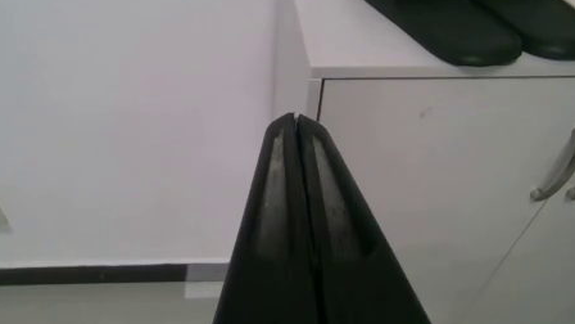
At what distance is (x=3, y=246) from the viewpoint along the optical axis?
0.725m

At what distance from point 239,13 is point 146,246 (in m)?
0.478

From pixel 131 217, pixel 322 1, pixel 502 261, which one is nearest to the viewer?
pixel 322 1

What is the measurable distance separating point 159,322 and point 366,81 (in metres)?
0.701

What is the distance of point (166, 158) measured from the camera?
61.9 cm

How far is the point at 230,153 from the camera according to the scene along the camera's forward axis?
24.57 inches

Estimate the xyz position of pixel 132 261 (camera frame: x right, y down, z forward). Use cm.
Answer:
(-29.9, 19.1, 79.0)

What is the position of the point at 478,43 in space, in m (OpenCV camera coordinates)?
(0.122, -0.077, 0.273)

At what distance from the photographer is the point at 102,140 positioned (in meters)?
0.587

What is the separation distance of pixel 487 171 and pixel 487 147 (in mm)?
30

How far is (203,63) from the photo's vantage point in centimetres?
52.2

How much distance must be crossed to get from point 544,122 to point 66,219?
693mm

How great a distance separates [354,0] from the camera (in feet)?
1.095

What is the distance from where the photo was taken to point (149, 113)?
1.854ft

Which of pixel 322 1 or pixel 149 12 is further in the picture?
pixel 149 12

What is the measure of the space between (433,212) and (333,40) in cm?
18.9

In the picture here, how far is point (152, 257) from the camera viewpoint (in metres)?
0.788

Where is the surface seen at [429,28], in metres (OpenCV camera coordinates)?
(0.095, -0.090, 0.283)

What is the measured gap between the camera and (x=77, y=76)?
51.5cm

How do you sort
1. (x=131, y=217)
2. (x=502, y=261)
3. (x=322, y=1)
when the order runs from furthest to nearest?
(x=131, y=217) > (x=502, y=261) > (x=322, y=1)

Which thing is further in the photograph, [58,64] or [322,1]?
[58,64]

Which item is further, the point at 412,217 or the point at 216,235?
the point at 216,235

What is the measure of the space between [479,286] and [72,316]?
27.97 inches
